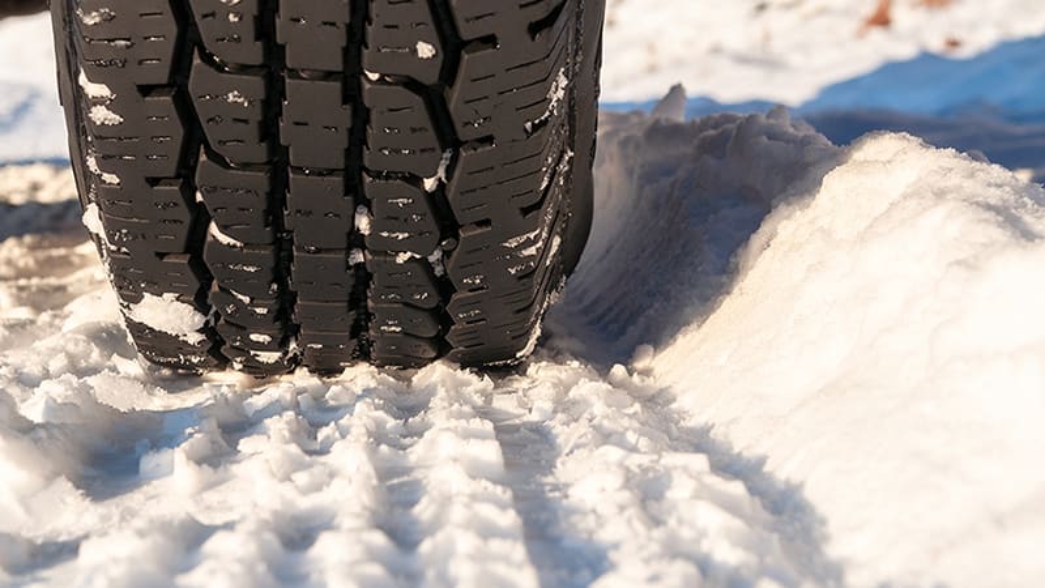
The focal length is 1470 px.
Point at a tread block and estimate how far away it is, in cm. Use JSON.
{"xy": [233, 111], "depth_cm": 56.9}
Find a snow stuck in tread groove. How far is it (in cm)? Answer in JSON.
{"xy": [169, 316], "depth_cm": 64.3}
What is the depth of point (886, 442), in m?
0.53
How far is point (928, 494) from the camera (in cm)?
50.1
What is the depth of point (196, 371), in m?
0.68
